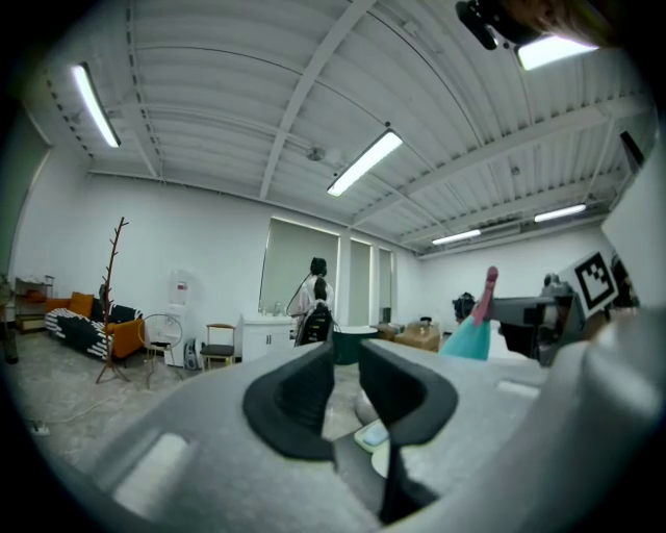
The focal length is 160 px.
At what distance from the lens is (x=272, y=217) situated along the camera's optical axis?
8.599 feet

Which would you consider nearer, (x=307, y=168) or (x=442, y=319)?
(x=307, y=168)

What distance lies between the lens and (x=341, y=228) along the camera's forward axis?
3.44 meters

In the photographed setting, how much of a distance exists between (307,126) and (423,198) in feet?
6.92

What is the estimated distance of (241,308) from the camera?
211.6 cm

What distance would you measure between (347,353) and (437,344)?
1.72 metres

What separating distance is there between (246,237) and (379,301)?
319.4 centimetres

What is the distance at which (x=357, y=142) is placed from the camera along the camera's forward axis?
150.5cm

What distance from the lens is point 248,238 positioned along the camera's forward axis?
7.668 feet

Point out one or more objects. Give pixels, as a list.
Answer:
- bottle (470, 331)

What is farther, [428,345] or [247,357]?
[428,345]

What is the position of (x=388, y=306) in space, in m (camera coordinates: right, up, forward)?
(1.286, -1.145, 3.971)

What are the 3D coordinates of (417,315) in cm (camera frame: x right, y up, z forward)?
(239.1, -162.2, 441.6)

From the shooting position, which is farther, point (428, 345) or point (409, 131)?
point (428, 345)

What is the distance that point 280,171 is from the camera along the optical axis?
1963 mm

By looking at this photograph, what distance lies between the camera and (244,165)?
1.77 m

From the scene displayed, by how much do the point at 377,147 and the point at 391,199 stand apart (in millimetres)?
1231

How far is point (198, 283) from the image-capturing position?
5.928ft
